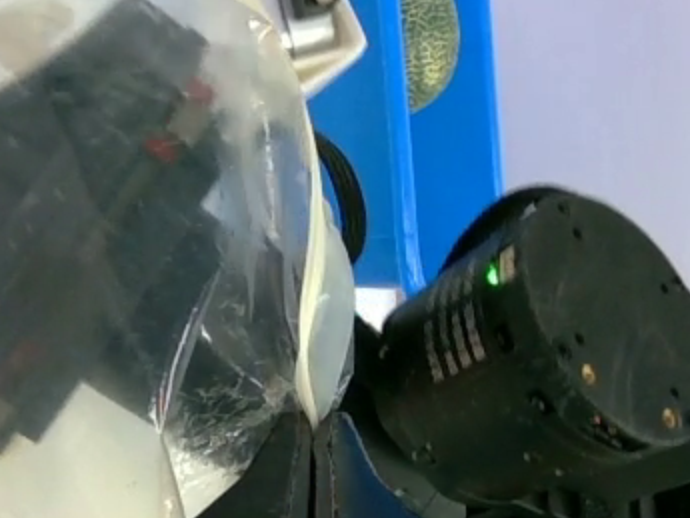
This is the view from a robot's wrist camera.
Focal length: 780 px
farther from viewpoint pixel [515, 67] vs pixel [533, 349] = Pixel [515, 67]
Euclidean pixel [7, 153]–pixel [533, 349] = 108 mm
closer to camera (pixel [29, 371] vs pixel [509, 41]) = Pixel [29, 371]
